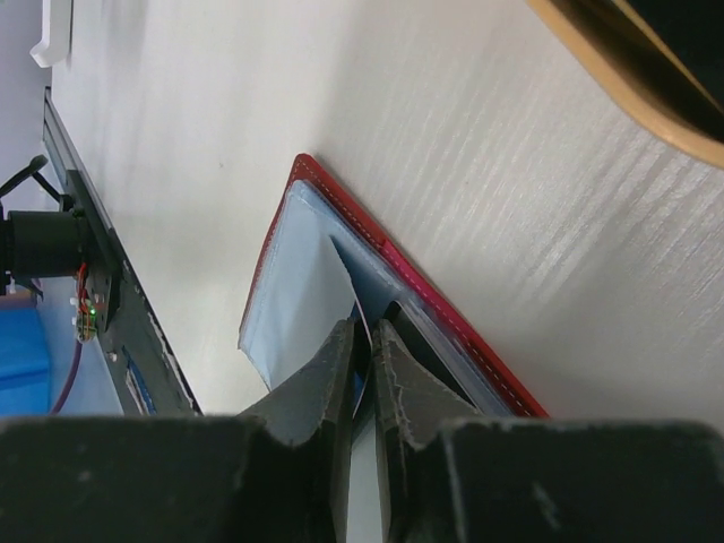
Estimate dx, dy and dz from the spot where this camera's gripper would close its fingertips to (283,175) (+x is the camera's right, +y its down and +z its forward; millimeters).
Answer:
(-34, -58, 62)

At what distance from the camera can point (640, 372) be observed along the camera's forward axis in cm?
10.4

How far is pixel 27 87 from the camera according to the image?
64.2 cm

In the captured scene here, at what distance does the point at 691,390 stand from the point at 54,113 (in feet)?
2.33

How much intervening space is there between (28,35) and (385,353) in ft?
2.38

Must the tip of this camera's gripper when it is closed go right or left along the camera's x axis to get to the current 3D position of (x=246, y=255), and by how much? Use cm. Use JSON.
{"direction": "left", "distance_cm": 5.7}

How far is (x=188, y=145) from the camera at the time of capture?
0.950 ft

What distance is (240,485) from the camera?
36 millimetres

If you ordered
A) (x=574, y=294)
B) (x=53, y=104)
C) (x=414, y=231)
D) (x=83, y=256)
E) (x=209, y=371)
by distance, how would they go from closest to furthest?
1. (x=574, y=294)
2. (x=414, y=231)
3. (x=209, y=371)
4. (x=83, y=256)
5. (x=53, y=104)

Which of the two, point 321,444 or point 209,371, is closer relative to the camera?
point 321,444

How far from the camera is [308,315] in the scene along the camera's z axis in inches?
7.00

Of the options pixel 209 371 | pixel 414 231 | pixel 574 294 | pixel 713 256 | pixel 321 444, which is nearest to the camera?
pixel 321 444

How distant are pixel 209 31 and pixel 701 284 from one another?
258mm

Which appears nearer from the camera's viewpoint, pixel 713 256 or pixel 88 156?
pixel 713 256

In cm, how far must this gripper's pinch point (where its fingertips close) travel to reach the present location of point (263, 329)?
7.1

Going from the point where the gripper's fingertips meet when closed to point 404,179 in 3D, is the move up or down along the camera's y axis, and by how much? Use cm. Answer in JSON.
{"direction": "up", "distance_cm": 4.7}

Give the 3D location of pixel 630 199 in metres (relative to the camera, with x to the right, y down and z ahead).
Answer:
(0.058, -0.016, 0.104)

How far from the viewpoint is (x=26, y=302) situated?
79.4cm

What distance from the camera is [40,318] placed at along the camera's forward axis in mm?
783

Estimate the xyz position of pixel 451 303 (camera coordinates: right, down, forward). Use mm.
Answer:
(26, 9, 143)

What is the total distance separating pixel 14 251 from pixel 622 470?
1.647 ft

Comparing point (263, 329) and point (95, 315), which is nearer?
point (263, 329)

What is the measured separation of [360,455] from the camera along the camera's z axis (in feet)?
0.54

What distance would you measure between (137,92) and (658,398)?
377mm

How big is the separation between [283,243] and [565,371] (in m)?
0.11

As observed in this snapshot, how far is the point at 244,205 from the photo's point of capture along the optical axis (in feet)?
0.78

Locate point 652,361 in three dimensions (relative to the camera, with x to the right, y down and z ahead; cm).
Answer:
(6.2, 1.9, 10.3)
